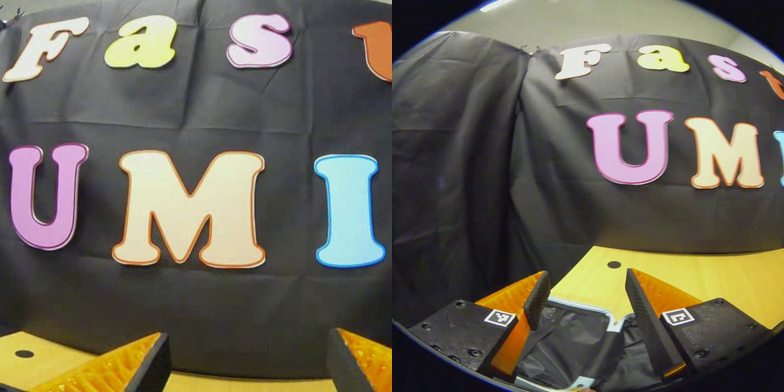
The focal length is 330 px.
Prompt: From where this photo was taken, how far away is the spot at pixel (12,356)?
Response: 0.642 m

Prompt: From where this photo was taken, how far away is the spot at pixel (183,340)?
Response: 0.691 m

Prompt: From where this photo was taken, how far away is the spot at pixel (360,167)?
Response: 0.684 m

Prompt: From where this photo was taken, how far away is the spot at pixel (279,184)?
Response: 0.710 m

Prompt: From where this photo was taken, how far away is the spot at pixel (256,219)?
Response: 0.701 m

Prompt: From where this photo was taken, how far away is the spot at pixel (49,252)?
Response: 0.756 m

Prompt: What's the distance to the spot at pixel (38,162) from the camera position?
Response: 0.805 m

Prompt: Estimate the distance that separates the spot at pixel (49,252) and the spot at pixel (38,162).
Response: 0.277 m

